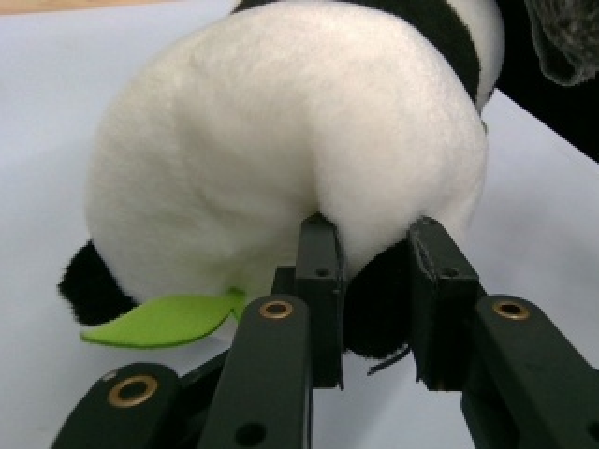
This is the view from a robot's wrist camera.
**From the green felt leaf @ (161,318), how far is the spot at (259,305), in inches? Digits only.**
2.3

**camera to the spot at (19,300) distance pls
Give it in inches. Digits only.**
7.2

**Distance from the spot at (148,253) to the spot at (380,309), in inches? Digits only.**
3.0

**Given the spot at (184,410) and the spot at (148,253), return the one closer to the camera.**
spot at (184,410)

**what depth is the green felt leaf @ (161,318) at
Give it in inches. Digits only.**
4.7

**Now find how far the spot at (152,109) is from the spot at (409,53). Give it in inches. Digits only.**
2.5

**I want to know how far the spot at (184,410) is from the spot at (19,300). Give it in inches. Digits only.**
6.2

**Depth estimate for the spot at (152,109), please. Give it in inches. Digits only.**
3.9

